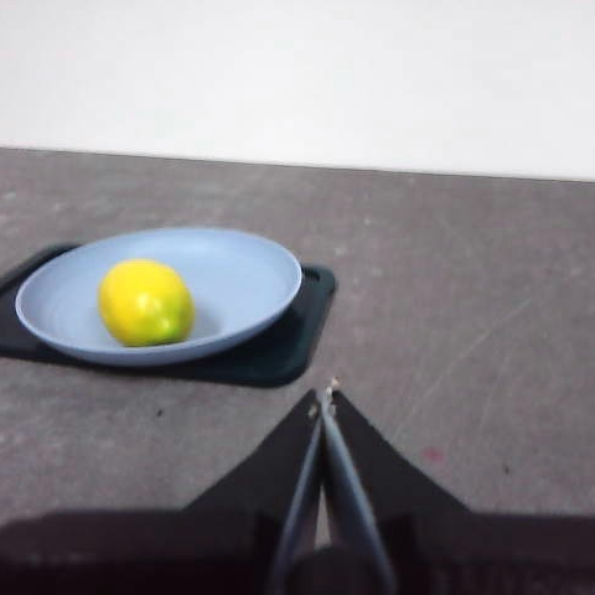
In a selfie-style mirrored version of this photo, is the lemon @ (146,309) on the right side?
yes
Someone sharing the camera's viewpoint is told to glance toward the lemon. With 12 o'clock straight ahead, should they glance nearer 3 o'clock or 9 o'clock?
9 o'clock
